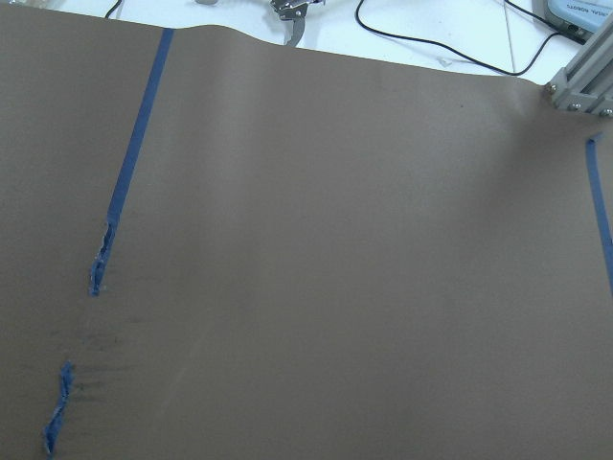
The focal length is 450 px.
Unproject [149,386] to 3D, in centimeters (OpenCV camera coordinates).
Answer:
(-10.1, 10.0, 28.8)

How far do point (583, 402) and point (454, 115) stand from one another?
0.25 meters

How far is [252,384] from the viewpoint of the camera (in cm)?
29.5

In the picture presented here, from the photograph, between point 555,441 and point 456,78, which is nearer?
point 555,441

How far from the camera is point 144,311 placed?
30.6cm

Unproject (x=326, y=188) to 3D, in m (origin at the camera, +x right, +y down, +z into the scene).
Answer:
(0.016, -0.036, 0.362)

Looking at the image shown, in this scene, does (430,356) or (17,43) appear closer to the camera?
(430,356)

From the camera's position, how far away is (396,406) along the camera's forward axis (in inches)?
11.82

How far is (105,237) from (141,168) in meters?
0.06

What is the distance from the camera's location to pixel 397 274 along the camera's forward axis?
0.34m

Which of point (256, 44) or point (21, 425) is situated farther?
point (256, 44)

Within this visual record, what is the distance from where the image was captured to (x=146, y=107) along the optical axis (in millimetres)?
372

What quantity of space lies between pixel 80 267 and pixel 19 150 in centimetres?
11.2

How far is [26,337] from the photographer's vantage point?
0.953ft

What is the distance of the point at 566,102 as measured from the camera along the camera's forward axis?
1.342 feet

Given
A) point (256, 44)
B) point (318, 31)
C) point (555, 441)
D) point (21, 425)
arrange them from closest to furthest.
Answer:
1. point (21, 425)
2. point (555, 441)
3. point (256, 44)
4. point (318, 31)

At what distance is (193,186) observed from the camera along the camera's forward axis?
0.35 meters

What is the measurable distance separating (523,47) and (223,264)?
1.737ft

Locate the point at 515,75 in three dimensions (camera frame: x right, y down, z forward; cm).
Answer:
(27.3, -20.6, 58.2)

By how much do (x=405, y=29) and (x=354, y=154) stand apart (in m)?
0.31

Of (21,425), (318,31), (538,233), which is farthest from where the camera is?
(318,31)

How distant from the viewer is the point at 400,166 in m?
0.38

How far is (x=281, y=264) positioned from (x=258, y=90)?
16.3 centimetres
